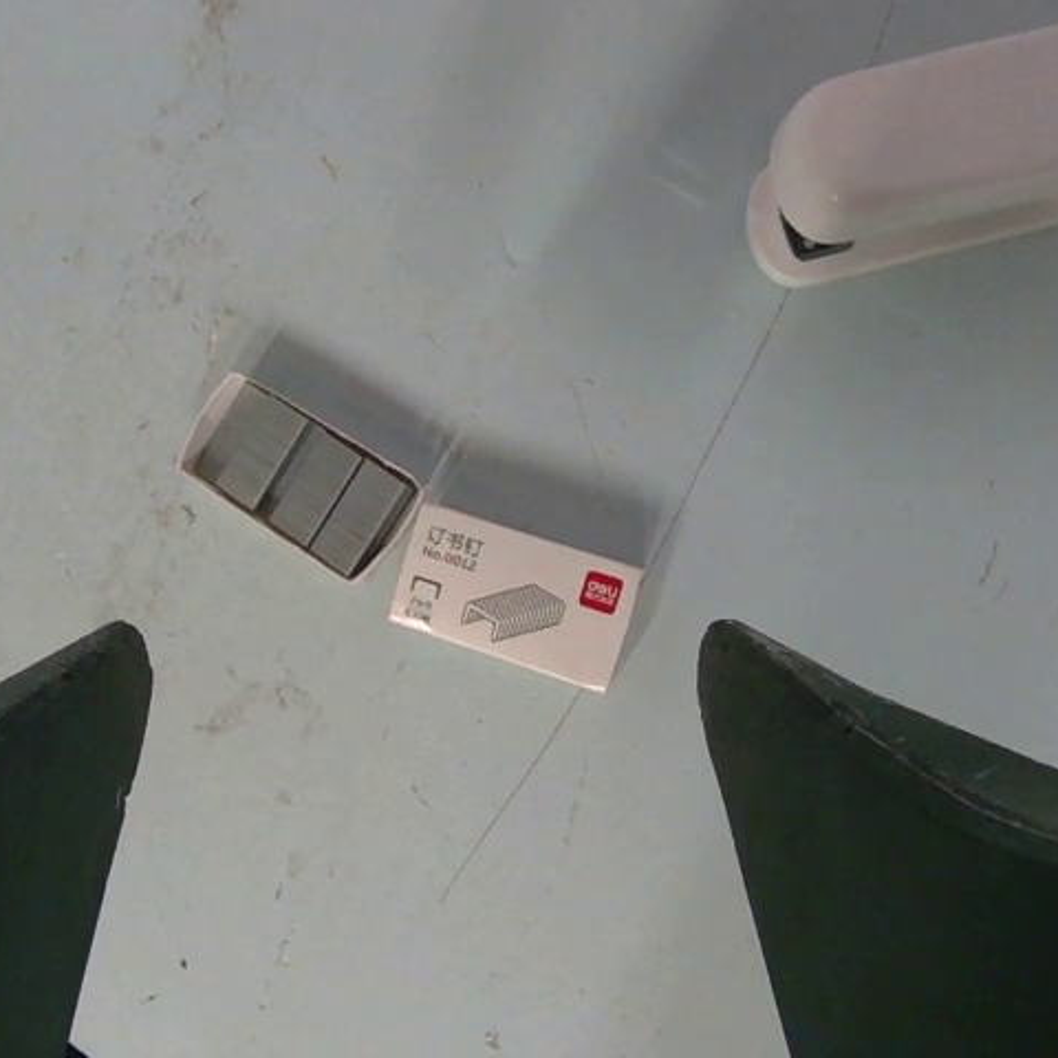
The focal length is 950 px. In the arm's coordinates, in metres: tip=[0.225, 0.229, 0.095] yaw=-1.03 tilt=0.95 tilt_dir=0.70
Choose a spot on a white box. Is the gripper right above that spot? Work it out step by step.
White box: pixel (508, 594)
Where the gripper would land: (493, 621)
Error right in the image ≈ 0.004 m
Error up in the image ≈ 0.006 m
Image right, in the arm's axes = (cos(yaw), sin(yaw)) = (cos(-1.03), sin(-1.03)) = (0.515, -0.857)
Image up, in the arm's axes = (-sin(yaw), cos(yaw)) = (0.857, 0.515)
Move = error right × image right + error up × image up = 0.004 × (0.515, -0.857) + 0.006 × (0.857, 0.515) = (0.007, 0.000) m
Goal = tip + move = (0.225, 0.229) + (0.007, 0.000) = (0.232, 0.229) m
Distance to move = √(0.007² + 0.000²) = 0.007 m
Lined up (within 0.02 m)? 0.007 < 0.02, so yes
